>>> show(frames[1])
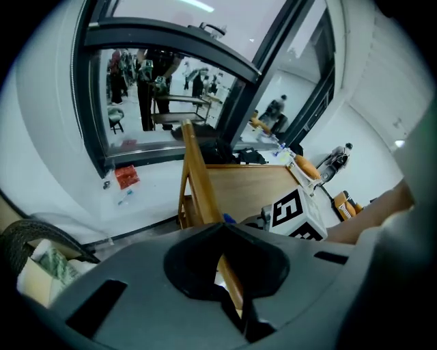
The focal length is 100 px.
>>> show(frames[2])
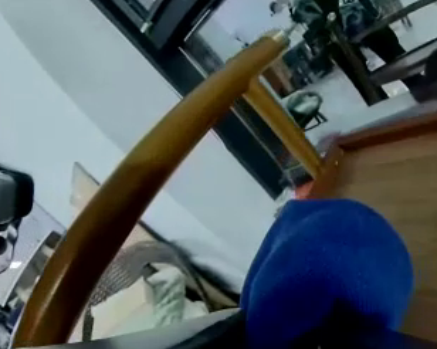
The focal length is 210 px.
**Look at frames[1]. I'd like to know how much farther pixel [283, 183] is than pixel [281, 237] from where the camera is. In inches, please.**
17.5

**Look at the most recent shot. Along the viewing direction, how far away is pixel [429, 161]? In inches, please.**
4.4

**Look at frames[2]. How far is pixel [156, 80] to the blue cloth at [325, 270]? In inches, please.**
25.4

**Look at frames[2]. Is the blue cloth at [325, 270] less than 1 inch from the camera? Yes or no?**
no

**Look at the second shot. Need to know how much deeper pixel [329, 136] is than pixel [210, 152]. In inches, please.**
5.9

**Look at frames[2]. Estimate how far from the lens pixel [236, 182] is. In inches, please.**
26.4

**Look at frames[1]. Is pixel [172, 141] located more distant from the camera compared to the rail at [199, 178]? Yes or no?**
yes

